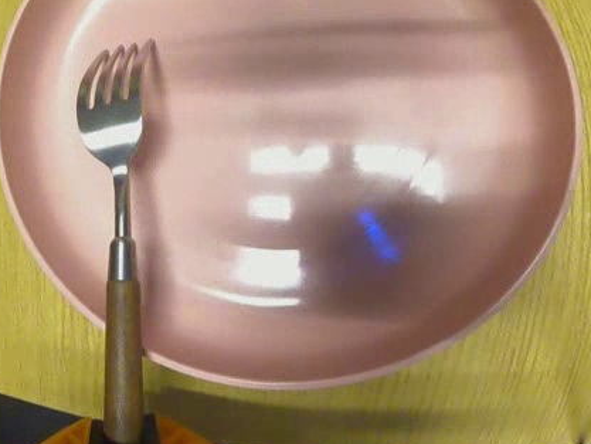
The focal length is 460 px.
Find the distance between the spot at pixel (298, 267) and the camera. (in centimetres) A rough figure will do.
around 16 cm
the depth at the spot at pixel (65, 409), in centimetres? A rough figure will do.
around 19 cm
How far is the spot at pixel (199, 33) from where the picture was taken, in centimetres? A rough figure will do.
around 17 cm
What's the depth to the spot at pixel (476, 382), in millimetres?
around 169 mm
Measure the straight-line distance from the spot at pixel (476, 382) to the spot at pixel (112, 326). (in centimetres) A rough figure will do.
around 14 cm
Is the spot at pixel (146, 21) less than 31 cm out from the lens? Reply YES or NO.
YES
